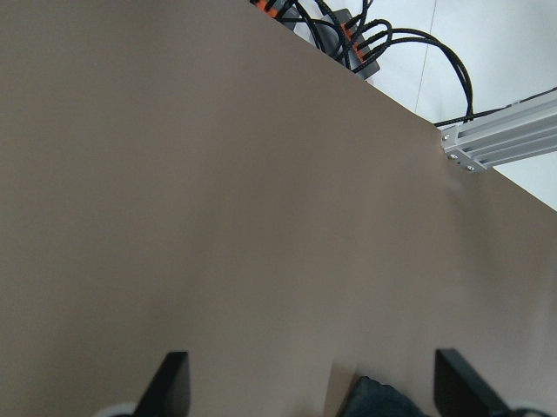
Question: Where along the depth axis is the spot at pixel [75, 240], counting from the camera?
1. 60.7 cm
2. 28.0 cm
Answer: 2

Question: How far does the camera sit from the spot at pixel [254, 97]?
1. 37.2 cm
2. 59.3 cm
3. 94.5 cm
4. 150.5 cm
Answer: 1

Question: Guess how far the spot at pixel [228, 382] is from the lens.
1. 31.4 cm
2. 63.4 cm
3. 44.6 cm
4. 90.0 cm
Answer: 1

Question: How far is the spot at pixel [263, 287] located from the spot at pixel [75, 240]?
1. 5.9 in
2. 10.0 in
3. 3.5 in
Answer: 1

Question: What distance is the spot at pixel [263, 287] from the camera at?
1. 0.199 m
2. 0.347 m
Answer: 2

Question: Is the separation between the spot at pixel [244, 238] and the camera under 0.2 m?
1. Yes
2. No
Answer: 2

